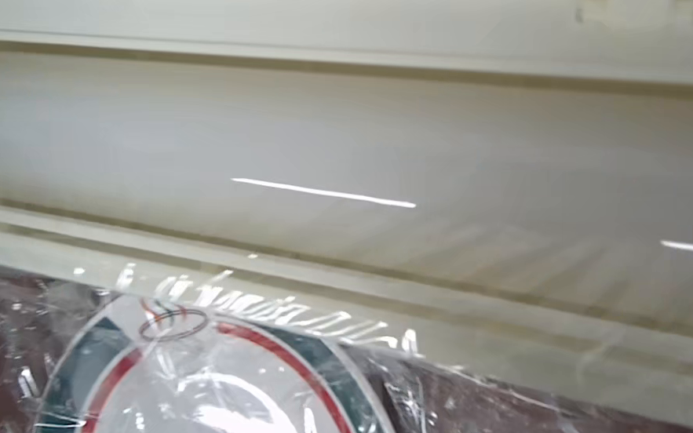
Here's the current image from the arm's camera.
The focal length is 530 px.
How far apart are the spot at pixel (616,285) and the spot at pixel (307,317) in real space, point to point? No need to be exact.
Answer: 0.08 metres
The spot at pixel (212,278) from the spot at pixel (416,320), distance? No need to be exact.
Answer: 0.06 metres
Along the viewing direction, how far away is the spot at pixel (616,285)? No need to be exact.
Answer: 0.13 metres
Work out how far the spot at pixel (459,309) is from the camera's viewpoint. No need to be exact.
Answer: 0.14 metres
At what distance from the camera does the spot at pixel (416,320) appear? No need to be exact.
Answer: 0.14 metres
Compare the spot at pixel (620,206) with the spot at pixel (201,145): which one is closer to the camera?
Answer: the spot at pixel (620,206)
